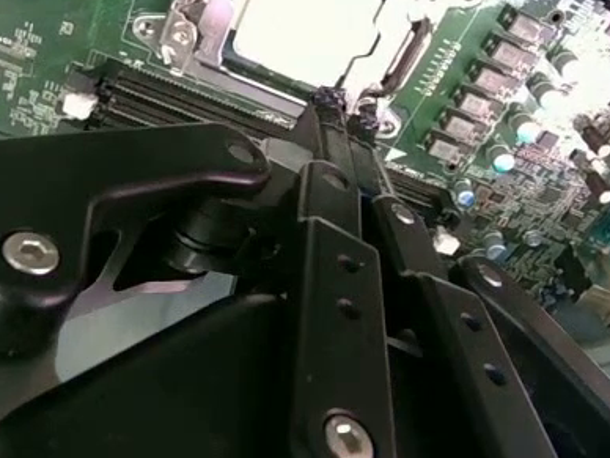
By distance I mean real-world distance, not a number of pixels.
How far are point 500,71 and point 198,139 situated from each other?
0.145 meters

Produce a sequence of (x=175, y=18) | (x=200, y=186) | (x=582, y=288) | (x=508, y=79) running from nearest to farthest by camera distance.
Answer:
1. (x=200, y=186)
2. (x=175, y=18)
3. (x=508, y=79)
4. (x=582, y=288)

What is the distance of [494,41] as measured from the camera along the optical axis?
0.692 feet

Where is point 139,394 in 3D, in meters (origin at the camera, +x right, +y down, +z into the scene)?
(-0.018, 0.018, 0.068)

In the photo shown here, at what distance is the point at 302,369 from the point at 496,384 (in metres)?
0.030

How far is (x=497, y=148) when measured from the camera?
23.6 centimetres

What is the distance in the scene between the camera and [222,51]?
207 mm

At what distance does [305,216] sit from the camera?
0.340 feet

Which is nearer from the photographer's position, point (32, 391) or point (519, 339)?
point (32, 391)

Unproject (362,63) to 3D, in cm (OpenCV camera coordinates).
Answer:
(1.9, -5.6, 21.0)

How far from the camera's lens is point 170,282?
110mm

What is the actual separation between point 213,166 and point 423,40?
12.8cm

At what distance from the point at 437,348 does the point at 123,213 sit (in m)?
0.049

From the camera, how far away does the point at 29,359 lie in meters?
0.072

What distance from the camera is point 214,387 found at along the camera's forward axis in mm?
73

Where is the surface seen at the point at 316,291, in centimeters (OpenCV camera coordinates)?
(0.1, 0.8, 8.3)

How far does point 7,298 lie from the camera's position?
6.6cm

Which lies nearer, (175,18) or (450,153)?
(175,18)

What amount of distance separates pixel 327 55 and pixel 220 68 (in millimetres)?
37

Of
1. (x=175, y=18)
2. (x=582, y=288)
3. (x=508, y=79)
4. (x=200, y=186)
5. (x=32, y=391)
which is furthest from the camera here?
(x=582, y=288)

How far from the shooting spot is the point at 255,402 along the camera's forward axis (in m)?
0.074

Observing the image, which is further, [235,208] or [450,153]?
[450,153]

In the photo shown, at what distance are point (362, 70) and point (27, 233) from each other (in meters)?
0.158
